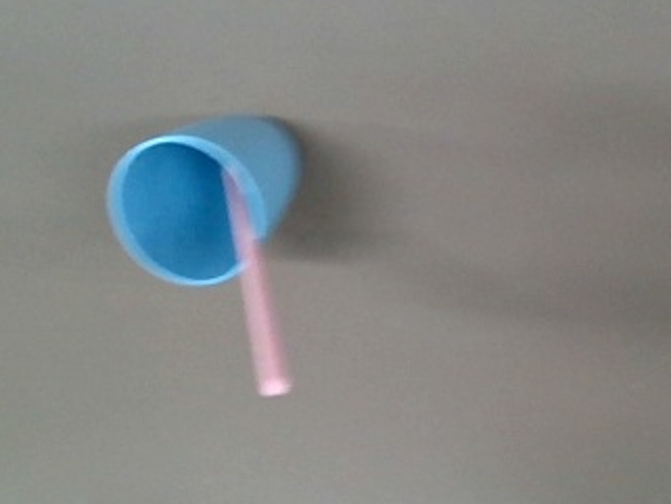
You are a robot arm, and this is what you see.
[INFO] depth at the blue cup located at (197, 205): 49.7 centimetres
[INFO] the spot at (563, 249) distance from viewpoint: 48.2 centimetres
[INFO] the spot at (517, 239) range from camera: 48.7 centimetres
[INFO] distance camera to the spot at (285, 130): 50.0 centimetres
